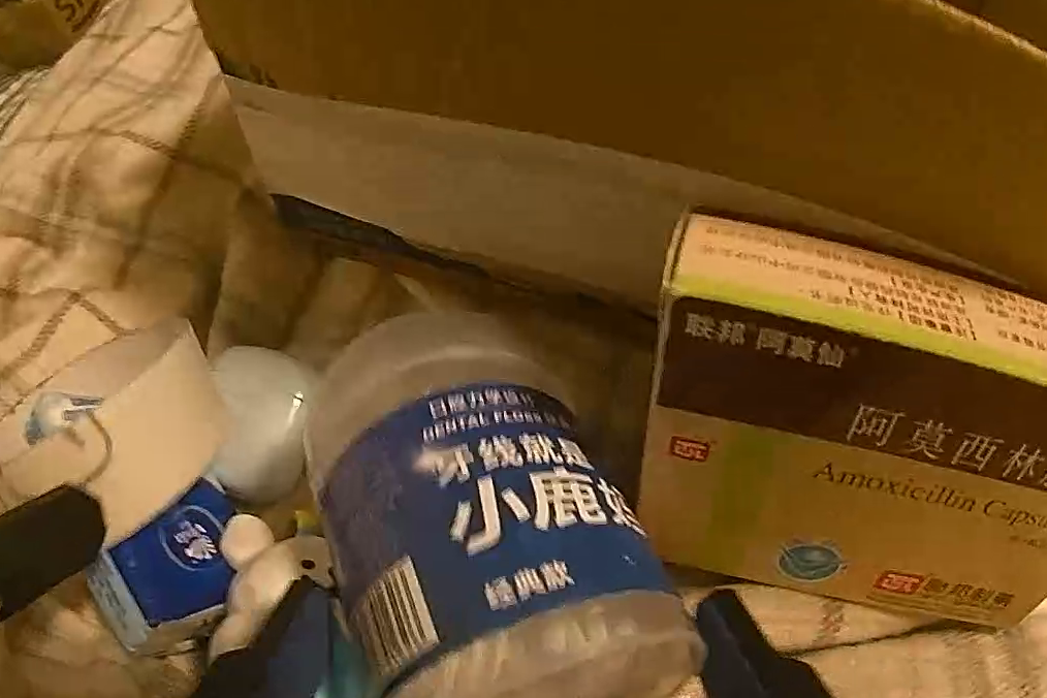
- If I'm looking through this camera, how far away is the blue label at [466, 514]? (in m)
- 0.097 m
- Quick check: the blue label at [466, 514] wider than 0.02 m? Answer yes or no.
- yes
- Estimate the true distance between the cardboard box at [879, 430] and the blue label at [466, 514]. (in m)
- 0.069 m
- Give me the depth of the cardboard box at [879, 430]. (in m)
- 0.093 m
